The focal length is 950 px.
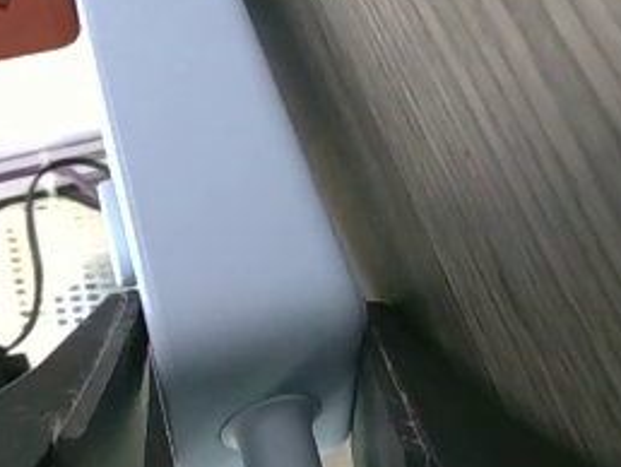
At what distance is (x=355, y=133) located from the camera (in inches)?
5.32

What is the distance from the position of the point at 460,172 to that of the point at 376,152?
2.8 cm

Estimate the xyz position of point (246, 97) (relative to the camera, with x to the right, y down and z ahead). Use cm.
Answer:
(-0.9, -2.0, 13.5)

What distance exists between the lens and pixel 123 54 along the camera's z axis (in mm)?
139

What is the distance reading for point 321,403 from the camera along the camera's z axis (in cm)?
12.4

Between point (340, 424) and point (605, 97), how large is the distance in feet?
0.235

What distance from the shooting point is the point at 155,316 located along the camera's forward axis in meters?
0.113

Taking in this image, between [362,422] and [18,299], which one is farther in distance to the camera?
[18,299]

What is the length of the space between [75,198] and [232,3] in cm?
61.5

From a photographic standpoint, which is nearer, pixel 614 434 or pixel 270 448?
pixel 614 434

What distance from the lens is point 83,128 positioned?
732 mm

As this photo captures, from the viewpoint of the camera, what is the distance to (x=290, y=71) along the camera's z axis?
0.535 feet

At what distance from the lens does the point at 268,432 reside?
11.7cm

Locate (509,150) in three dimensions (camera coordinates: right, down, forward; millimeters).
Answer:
(19, -8, 91)

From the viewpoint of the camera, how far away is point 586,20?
0.238 feet

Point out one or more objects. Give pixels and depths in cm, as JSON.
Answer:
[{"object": "power strip", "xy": [198, 99], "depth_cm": 13.4}]

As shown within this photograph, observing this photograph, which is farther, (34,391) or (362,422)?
(362,422)

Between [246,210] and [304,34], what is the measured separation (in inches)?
1.51
